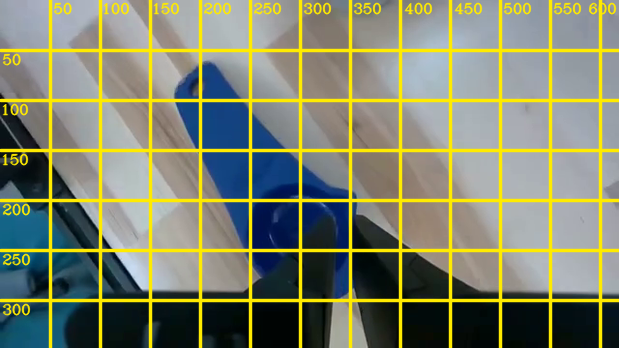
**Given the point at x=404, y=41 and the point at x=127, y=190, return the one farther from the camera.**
the point at x=127, y=190

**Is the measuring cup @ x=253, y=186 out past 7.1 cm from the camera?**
yes

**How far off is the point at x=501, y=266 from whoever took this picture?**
15 cm

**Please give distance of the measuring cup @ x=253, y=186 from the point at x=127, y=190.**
9 cm

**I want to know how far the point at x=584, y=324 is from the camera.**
4 cm

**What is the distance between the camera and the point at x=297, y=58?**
16 cm

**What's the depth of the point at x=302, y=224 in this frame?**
15 cm

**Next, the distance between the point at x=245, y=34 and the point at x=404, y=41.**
8 cm

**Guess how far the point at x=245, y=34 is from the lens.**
16 cm

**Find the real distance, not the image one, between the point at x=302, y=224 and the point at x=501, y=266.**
10 cm

